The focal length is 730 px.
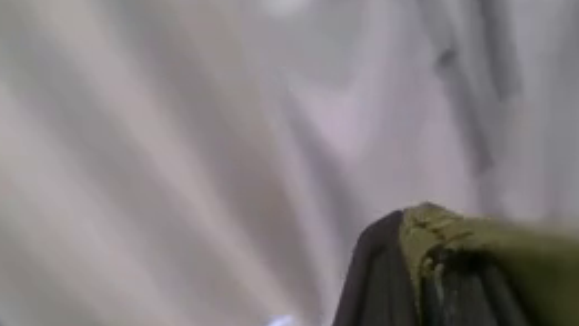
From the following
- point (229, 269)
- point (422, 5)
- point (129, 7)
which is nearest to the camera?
point (422, 5)

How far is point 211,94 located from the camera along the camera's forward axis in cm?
114.5

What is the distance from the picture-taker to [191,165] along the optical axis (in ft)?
3.874

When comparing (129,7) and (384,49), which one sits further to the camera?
(129,7)

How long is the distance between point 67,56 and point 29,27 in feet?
0.198

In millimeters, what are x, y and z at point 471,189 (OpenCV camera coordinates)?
(146, 22, 569)

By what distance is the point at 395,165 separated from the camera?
57.2 centimetres

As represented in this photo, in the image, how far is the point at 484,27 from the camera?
0.459m

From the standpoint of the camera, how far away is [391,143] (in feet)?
1.828

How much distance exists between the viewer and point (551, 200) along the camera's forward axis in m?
0.545

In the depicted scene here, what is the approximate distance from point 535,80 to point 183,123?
0.742 meters

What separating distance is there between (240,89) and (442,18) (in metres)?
0.714

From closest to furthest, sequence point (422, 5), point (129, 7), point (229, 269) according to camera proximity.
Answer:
point (422, 5) → point (129, 7) → point (229, 269)

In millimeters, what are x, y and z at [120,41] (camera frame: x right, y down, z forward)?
(-235, -167, 1063)

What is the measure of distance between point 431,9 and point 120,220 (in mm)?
841

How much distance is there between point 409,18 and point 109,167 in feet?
2.535

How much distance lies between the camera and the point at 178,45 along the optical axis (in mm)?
1097

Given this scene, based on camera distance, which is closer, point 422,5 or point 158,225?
point 422,5

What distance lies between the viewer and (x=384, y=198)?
0.601m

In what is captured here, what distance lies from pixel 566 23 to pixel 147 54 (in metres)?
0.750

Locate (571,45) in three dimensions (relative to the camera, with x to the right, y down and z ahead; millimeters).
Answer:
(174, -72, 443)

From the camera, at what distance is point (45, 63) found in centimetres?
105.1
